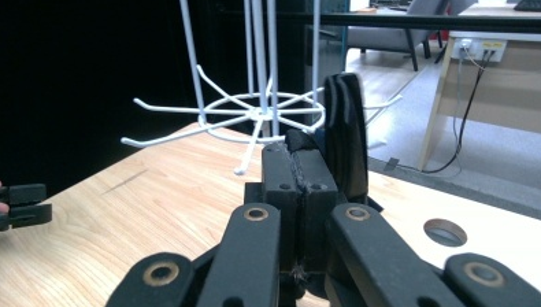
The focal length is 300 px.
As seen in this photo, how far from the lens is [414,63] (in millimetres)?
2924

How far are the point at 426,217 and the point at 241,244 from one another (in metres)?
0.417

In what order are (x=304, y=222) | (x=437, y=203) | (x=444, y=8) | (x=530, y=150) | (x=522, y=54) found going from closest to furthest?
(x=304, y=222), (x=437, y=203), (x=522, y=54), (x=530, y=150), (x=444, y=8)

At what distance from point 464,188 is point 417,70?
1857mm

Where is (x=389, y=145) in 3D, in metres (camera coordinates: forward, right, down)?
(1.797, 0.715, -0.046)

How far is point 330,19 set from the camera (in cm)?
106.7

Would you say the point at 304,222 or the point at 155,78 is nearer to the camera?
the point at 304,222

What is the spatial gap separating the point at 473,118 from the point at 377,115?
85.2 centimetres

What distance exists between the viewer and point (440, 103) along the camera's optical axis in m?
1.365

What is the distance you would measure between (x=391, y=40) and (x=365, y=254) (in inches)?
125.28

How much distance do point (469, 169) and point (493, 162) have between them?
0.516 feet

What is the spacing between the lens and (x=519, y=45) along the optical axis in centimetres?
110.0

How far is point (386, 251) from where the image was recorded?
59 mm

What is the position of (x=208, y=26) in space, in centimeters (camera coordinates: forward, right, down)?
(135.0, -28.1, -58.0)

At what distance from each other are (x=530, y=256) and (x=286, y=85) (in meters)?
1.264

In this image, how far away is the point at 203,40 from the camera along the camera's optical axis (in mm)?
1406

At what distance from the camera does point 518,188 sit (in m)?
1.409

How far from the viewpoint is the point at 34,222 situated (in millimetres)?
355

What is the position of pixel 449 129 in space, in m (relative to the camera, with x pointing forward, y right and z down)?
(1.837, 1.102, -0.148)

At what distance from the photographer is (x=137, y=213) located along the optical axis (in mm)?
447

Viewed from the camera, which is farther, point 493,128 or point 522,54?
point 493,128

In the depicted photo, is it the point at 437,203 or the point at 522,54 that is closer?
the point at 437,203

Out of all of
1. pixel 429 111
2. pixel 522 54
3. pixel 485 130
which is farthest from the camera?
pixel 429 111
